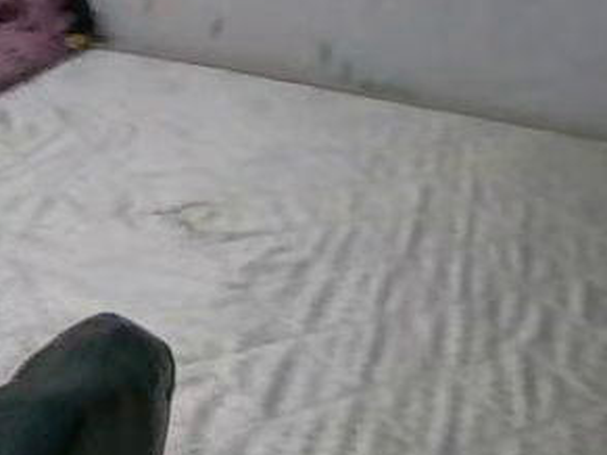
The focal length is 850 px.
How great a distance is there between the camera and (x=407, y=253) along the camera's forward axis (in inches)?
36.73

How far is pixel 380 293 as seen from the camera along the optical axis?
2.800ft

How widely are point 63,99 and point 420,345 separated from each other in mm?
709

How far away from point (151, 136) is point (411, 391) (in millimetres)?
589

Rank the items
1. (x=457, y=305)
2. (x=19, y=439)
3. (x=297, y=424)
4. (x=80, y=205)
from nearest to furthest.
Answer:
(x=19, y=439), (x=297, y=424), (x=457, y=305), (x=80, y=205)

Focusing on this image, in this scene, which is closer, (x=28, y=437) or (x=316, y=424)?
(x=28, y=437)

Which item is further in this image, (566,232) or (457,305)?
(566,232)

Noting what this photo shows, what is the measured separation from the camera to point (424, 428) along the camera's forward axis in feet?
2.191

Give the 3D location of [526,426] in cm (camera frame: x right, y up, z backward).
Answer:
(18.4, -16.4, -68.2)

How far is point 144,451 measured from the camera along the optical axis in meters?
0.093

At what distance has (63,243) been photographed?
889 mm

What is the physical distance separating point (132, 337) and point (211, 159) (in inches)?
40.29

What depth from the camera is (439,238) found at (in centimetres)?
97.2

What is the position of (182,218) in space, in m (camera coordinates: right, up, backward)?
(-0.131, 0.008, -0.960)

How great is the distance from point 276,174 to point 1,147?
0.330m

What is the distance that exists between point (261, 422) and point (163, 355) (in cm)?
57.3

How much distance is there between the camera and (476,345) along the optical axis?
0.782 meters

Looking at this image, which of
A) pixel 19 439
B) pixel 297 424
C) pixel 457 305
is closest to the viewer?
pixel 19 439

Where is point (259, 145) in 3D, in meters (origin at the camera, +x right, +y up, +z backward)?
(-0.057, 0.107, -1.173)

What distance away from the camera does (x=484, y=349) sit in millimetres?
780

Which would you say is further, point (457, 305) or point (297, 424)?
point (457, 305)

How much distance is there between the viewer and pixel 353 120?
50.92 inches

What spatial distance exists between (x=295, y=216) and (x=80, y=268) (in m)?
0.256
